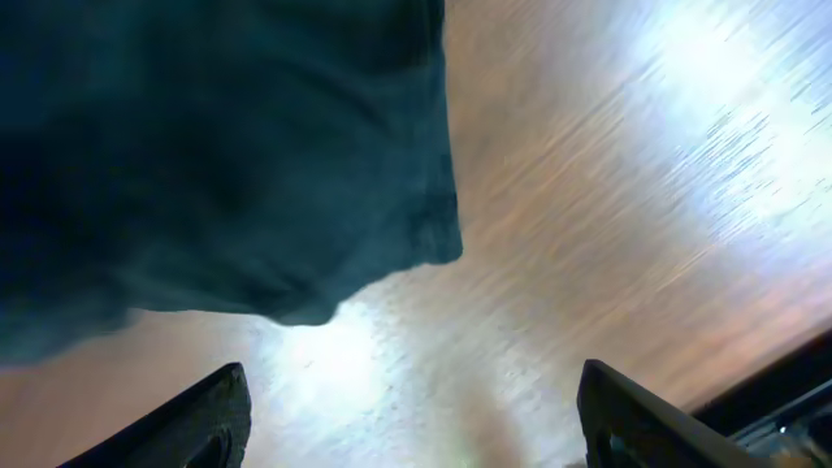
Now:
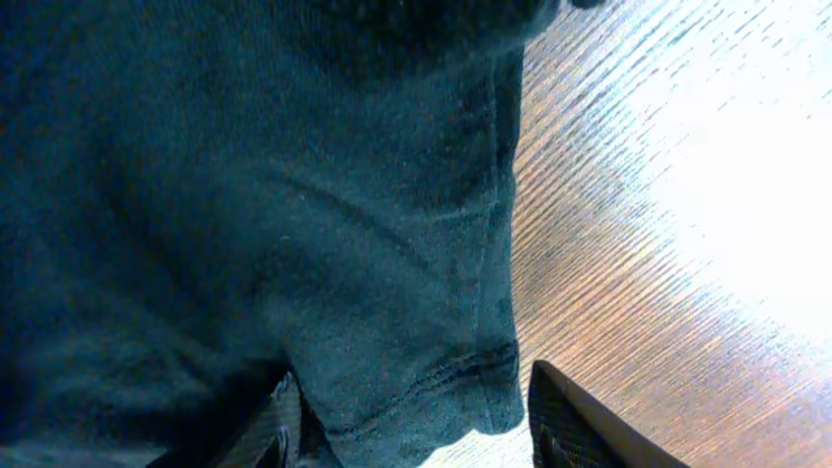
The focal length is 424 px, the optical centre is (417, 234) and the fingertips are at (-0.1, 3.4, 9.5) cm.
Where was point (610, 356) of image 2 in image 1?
[541, 222]
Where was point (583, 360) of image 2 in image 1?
[520, 224]
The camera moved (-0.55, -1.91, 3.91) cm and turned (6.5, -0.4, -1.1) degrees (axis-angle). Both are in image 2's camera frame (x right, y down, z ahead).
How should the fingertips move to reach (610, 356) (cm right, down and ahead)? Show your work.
Match in image 1: (541, 222)
Lens distortion: small
With the camera's turn undone = (541, 222) rotated by (-6.5, 0.4, 1.1) degrees = (544, 273)
Disparity in y = 273 − 356 = -83 px
Pixels from centre = 273 − 234 = 39 px
Depth = (focal length × move down − pixels from centre × move ahead) ÷ disparity = (424 × (-1.91) − 39 × 3.91) ÷ (-83) = (-809.84 − 152.49) ÷ (-83) = -962.33 ÷ (-83) = 11.6 cm
Right of the camera = (x − centre x) × depth ÷ focal length = (610 − 417) × 11.6 ÷ 424 = 5.3 cm
Down from the camera = (y − centre y) × depth ÷ focal length = (356 − 234) × 11.6 ÷ 424 = 3.3 cm
Offset = (right, down, depth) − fingertips = (5.3, 3.3, 11.6) − (-0.1, 3.4, 9.5) = (5.4, -0.1, 2.1) cm
Between the fingers? no
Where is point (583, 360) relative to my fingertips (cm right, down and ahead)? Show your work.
Match in image 1: (520, 224)
Lens distortion: small
With the camera's turn undone = (520, 224) rotated by (-6.5, 0.4, 1.1) degrees = (523, 274)
Disparity in y = 274 − 360 = -86 px
Pixels from centre = 274 − 234 = 40 px
Depth = (focal length × move down − pixels from centre × move ahead) ÷ disparity = (424 × (-1.91) − 40 × 3.91) ÷ (-86) = (-809.84 − 156.4) ÷ (-86) = -966.24 ÷ (-86) = 11.2 cm
Right of the camera = (x − centre x) × depth ÷ focal length = (583 − 417) × 11.2 ÷ 424 = 4.4 cm
Down from the camera = (y − centre y) × depth ÷ focal length = (360 − 234) × 11.2 ÷ 424 = 3.3 cm
Offset = (right, down, depth) − fingertips = (4.4, 3.3, 11.2) − (-0.1, 3.4, 9.5) = (4.5, -0.1, 1.7) cm
Between the fingers? no
